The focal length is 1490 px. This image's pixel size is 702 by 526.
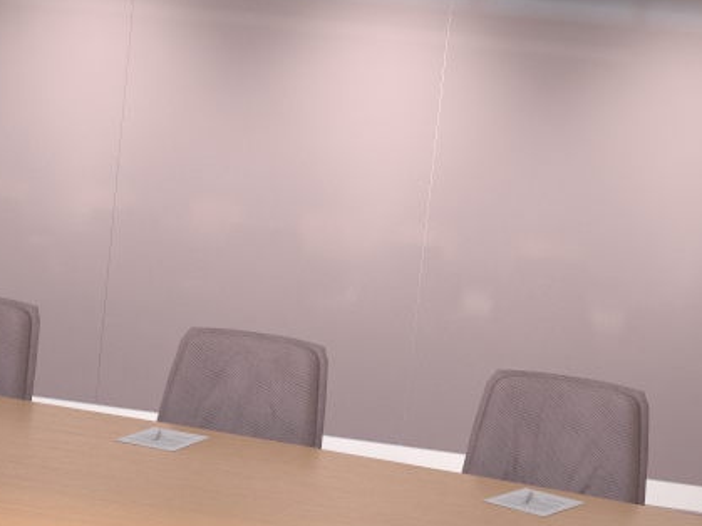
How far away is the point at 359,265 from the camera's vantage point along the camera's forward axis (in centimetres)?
726

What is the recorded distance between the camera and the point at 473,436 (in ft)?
14.6

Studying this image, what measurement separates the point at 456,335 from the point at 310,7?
1742 millimetres

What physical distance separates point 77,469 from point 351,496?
65cm

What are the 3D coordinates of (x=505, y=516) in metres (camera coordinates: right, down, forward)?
(0.36, 0.59, 3.48)

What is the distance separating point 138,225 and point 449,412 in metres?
1.80

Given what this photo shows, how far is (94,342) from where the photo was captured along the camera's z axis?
7456 mm

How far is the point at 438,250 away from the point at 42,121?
208 cm

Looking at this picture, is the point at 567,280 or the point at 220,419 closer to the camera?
the point at 220,419

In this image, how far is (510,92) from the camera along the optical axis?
23.3ft

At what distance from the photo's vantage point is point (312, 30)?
721 cm

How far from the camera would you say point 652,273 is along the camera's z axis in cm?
709

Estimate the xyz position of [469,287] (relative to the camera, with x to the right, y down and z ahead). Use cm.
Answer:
(57, 12, 720)

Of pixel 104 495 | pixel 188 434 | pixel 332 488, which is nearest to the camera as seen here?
pixel 104 495

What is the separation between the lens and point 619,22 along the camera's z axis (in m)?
7.03

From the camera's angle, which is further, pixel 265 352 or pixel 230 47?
pixel 230 47

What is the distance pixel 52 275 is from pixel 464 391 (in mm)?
2143

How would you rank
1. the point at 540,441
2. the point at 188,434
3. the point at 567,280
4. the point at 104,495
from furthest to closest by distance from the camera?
the point at 567,280 → the point at 540,441 → the point at 188,434 → the point at 104,495

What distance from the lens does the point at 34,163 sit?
7.43 metres

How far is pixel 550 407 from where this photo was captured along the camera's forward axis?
4.40 m

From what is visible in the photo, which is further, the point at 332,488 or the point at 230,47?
the point at 230,47

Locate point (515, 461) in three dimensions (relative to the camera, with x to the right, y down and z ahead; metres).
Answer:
(0.48, 0.58, 4.38)

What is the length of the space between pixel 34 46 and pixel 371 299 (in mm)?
2102
